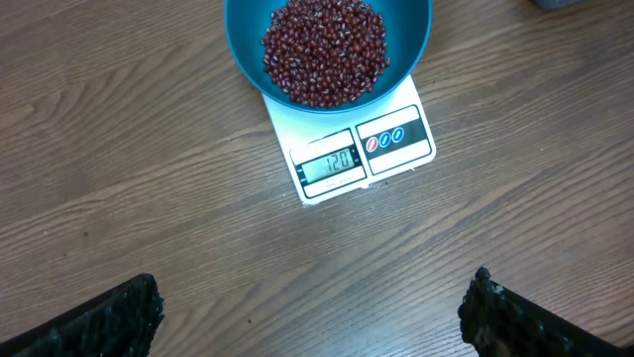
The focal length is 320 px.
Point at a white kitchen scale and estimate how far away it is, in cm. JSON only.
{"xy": [349, 149], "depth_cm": 33.7}
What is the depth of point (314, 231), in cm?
35.4
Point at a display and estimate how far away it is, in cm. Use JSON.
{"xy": [335, 163], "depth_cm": 33.8}
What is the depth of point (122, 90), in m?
0.364
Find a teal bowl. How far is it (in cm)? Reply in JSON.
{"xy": [252, 26], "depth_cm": 30.2}
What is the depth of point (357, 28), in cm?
30.9
